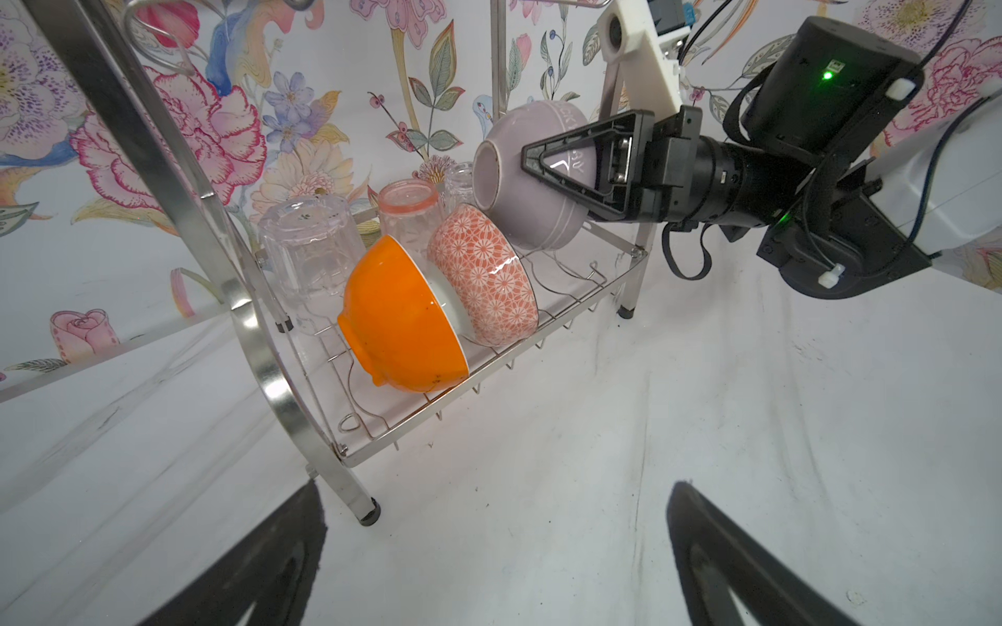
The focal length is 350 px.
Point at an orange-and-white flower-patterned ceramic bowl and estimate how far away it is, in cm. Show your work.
Pixel: (488, 272)
Opposite edges: (448, 216), (520, 339)
Span in pixels = √((520 − 448)² + (339 − 216)²) = 143 px
Real span ≈ 10.1 cm
Depth = focal length × real span / span in pixels = 350 × 10.1 / 143 = 24.7 cm
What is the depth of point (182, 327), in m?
0.429
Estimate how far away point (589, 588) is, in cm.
22.8
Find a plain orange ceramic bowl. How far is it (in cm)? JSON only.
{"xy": [401, 320], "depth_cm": 21.6}
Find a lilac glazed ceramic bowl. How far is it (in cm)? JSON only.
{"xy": [515, 217], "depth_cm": 27.1}
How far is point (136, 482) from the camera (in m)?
0.280
